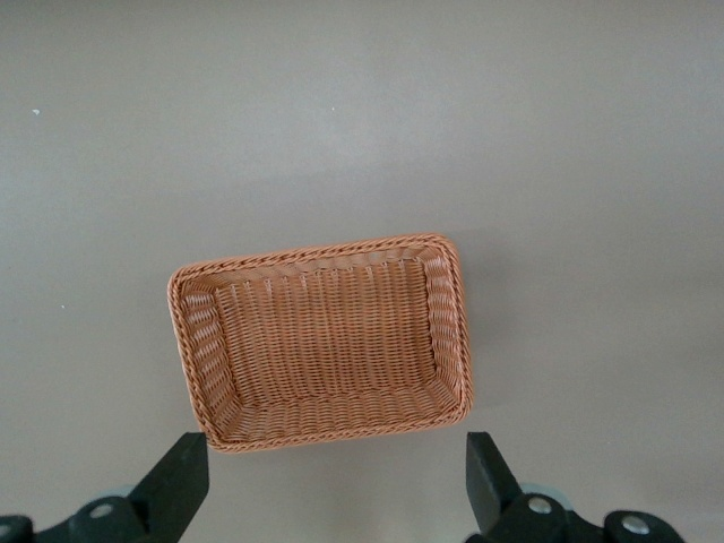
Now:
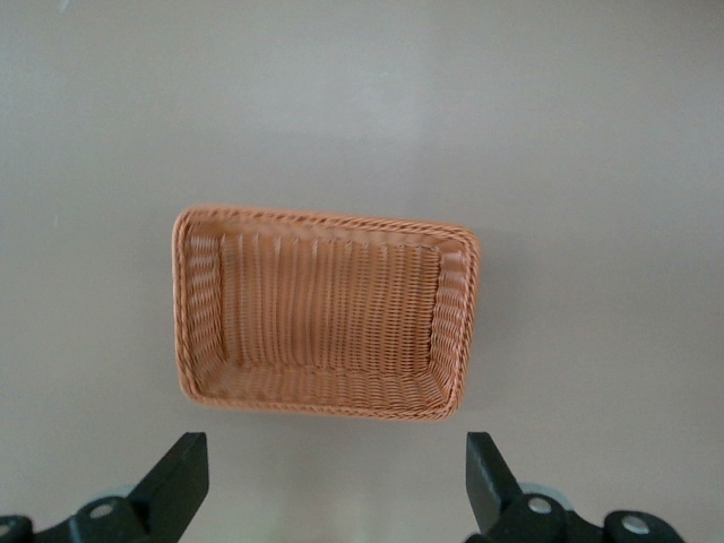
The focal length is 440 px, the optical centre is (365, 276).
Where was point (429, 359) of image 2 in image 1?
[435, 365]
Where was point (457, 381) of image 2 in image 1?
[464, 382]
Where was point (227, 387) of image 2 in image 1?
[248, 431]
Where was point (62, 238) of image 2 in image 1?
[70, 321]
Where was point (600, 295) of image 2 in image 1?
[586, 270]
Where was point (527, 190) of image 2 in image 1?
[492, 185]
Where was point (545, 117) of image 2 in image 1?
[493, 114]
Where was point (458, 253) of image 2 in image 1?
[438, 259]
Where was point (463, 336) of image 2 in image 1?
[460, 337]
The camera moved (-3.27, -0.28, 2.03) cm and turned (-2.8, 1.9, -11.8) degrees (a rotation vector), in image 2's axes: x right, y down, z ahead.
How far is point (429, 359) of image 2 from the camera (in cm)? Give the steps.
Same point in image 1: (435, 365)
Lens distortion: small
Corrected for the turn = (435, 365) rotated by (2.8, -1.9, 11.8) degrees = (402, 353)
Shift in x = 402 − 429 = -27 px
Pixels from centre = 402 − 365 = 37 px
Depth = (focal length × move right − pixels from centre × move ahead) / shift = (440 × (-3.27) − 37 × 2.03) / (-27) = (-1438.8 − 75.11) / (-27) = -1513.91 / (-27) = 56.1 cm
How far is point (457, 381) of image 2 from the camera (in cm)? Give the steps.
Same point in image 1: (464, 382)
Lens distortion: small
Corrected for the turn = (464, 382) rotated by (2.8, -1.9, 11.8) degrees = (427, 375)
Shift in x = 427 − 457 = -30 px
Pixels from centre = 427 − 365 = 62 px
Depth = (focal length × move right − pixels from centre × move ahead) / shift = (440 × (-3.27) − 62 × 2.03) / (-30) = (-1438.8 − 125.86) / (-30) = -1564.66 / (-30) = 52.2 cm
